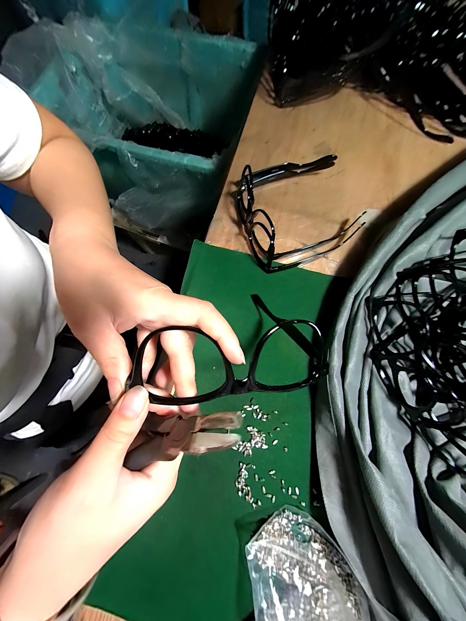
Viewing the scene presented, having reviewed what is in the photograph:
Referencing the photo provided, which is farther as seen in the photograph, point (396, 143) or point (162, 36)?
point (162, 36)

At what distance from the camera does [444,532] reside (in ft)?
0.576

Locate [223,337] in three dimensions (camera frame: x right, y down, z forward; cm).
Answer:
(-0.6, 1.6, 12.4)

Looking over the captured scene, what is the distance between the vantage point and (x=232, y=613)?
8.00 inches

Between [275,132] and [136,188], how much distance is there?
473 mm

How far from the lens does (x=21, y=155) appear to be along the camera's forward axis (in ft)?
0.615

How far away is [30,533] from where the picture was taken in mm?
95

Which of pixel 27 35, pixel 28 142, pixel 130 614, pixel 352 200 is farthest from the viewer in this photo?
pixel 27 35

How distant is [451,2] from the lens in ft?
1.092

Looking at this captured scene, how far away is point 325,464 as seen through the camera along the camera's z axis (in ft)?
0.730

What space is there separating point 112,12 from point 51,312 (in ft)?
3.601

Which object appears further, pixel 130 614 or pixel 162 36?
pixel 162 36

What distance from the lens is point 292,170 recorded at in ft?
1.077

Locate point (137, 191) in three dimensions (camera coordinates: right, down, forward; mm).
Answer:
(-302, -376, 644)

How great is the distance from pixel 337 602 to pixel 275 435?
147 mm

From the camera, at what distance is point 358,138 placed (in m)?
0.354

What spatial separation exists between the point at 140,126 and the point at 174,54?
11.40 inches

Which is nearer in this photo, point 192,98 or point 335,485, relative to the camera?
point 335,485

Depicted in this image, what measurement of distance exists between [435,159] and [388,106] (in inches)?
5.26

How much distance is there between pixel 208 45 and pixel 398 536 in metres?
1.056

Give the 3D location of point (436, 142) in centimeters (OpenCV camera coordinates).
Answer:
(34.4, -28.4, 34.6)

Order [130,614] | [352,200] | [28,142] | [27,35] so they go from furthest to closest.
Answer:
[27,35] > [352,200] > [130,614] > [28,142]

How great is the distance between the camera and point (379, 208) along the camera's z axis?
322mm
